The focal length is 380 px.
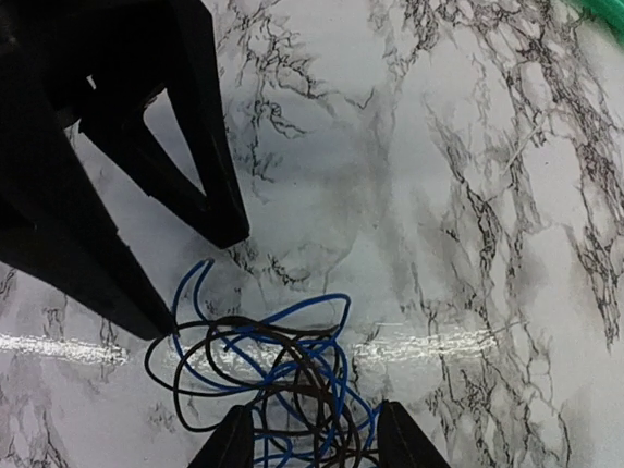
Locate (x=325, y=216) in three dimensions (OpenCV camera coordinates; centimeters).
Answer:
(0.6, -0.9, 18.1)

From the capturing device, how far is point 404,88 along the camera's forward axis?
0.652 ft

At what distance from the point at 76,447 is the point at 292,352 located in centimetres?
13.7

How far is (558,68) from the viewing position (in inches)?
7.90

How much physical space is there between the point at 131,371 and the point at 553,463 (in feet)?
0.727

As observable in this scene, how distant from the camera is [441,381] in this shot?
0.157 metres

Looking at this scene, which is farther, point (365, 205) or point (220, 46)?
point (220, 46)

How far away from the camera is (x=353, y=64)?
0.205 metres

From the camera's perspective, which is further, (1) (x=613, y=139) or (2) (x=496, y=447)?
(1) (x=613, y=139)

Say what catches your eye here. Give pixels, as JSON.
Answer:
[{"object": "cables", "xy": [279, 382]}]

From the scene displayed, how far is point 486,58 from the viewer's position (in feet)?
0.668

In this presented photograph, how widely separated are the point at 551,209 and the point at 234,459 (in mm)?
190

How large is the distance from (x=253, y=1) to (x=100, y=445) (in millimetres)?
292

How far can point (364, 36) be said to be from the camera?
21.1 cm

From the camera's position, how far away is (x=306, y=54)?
209mm

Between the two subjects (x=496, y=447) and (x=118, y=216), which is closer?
(x=496, y=447)

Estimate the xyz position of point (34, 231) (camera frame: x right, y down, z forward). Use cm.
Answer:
(-6.0, -0.1, 6.5)

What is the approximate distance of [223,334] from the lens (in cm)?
16.5
